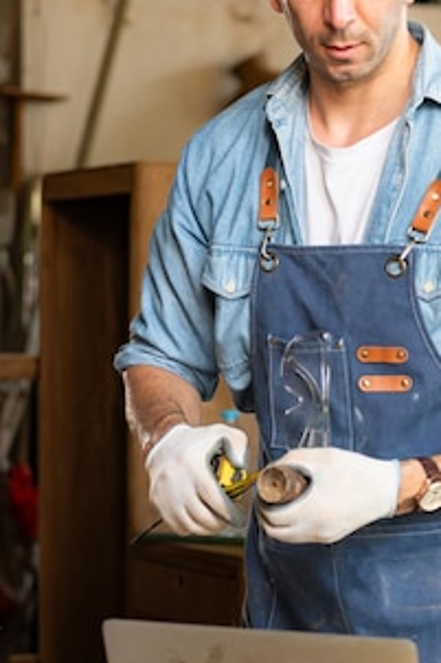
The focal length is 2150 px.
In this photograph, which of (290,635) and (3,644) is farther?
(3,644)

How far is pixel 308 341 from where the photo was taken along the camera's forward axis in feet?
8.60

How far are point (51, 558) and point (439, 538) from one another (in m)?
3.03

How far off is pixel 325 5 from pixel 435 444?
0.54m

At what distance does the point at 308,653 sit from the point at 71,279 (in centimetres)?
346

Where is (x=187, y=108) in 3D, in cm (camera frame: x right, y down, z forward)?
(-14, -92, 884)

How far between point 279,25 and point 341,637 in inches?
286

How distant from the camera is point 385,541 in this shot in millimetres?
2550

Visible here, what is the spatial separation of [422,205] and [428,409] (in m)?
0.25

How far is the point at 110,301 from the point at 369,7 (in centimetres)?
298

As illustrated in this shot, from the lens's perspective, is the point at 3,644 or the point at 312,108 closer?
the point at 312,108

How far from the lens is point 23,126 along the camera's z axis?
857 cm

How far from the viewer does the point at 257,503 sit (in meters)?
2.39

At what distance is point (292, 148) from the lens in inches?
107

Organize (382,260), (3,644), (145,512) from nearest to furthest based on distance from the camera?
1. (382,260)
2. (145,512)
3. (3,644)

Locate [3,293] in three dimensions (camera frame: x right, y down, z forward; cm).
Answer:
(-88, -16, 876)

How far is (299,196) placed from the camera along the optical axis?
8.86 ft

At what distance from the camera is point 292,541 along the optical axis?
2.38 metres

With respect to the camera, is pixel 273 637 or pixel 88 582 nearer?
pixel 273 637

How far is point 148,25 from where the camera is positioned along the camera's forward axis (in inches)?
348

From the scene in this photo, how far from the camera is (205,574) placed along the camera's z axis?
485 cm

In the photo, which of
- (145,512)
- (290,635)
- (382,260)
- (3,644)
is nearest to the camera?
(290,635)

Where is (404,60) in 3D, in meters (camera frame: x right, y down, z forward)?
(0.23, -0.34, 2.67)
